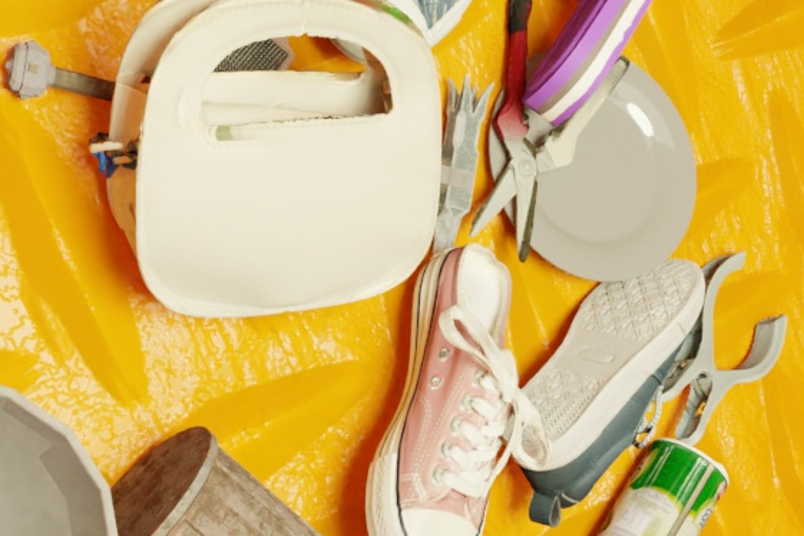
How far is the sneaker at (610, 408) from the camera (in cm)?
95.5
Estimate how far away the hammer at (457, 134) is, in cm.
83.0
